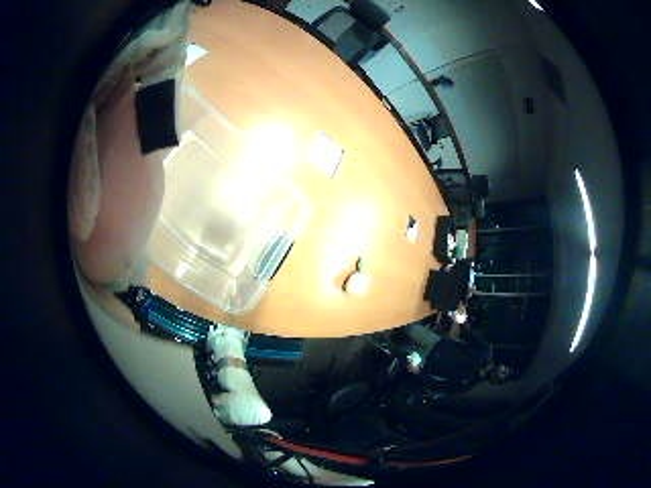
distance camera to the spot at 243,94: 39.6 cm
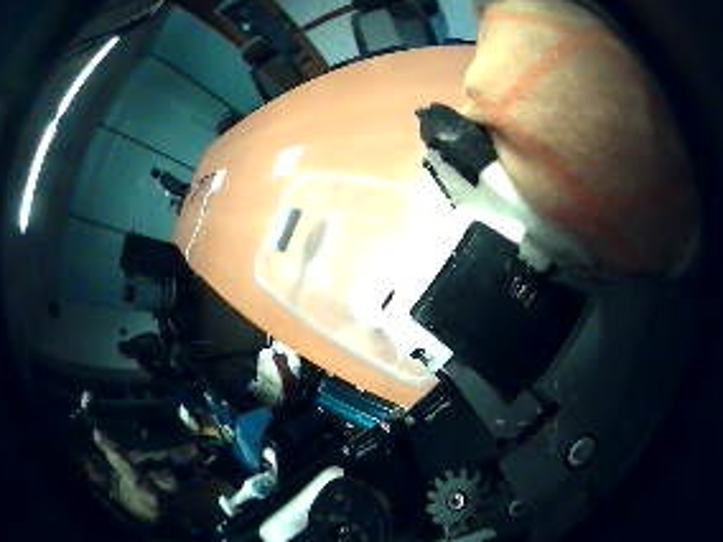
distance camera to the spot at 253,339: 182.2 cm
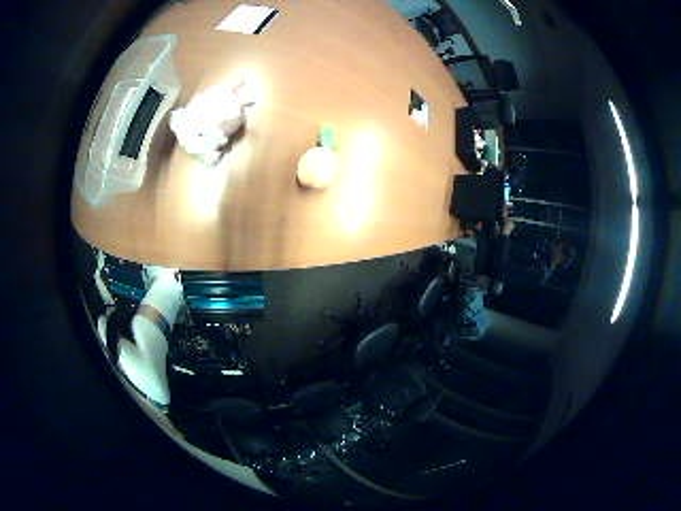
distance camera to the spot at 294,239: 40.1 cm
